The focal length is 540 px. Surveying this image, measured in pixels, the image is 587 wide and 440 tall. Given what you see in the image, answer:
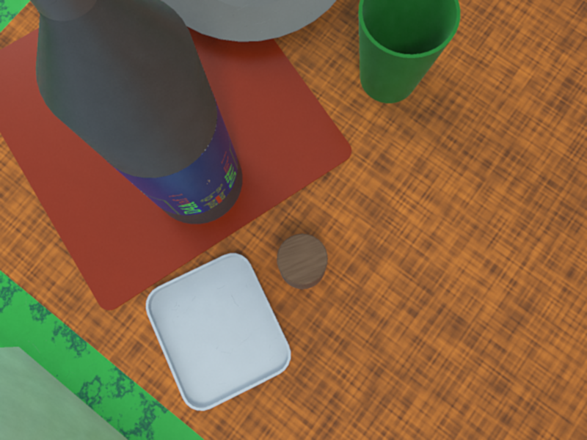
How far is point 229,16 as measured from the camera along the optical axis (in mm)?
550

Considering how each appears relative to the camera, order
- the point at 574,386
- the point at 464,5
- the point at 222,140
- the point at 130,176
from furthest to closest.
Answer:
the point at 464,5 > the point at 574,386 > the point at 222,140 > the point at 130,176

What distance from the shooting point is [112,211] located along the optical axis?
520 mm

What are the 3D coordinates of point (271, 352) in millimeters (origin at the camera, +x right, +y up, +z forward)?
(-20, -120, 488)

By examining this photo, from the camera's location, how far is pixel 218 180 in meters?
0.431

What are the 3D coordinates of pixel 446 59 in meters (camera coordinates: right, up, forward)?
(0.155, 0.163, 0.548)

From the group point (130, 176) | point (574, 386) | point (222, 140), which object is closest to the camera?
point (130, 176)

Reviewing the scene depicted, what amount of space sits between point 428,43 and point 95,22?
342 mm

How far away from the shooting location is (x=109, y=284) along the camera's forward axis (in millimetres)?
505

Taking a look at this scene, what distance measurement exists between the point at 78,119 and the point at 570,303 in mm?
443

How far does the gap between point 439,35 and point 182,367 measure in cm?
37.2

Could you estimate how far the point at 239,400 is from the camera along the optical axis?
1.585ft

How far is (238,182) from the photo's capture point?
19.59 inches

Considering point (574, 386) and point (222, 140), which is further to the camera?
point (574, 386)

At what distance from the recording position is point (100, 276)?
507 millimetres

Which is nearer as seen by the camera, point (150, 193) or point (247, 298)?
point (150, 193)

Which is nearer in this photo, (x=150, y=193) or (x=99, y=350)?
(x=150, y=193)

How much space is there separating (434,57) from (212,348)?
0.316 meters

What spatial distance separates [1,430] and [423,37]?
2.525 feet

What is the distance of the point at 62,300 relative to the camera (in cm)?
50.5

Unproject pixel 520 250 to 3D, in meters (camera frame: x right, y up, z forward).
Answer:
(0.213, -0.029, 0.506)

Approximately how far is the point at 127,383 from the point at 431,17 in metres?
0.911

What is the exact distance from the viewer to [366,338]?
1.614 ft
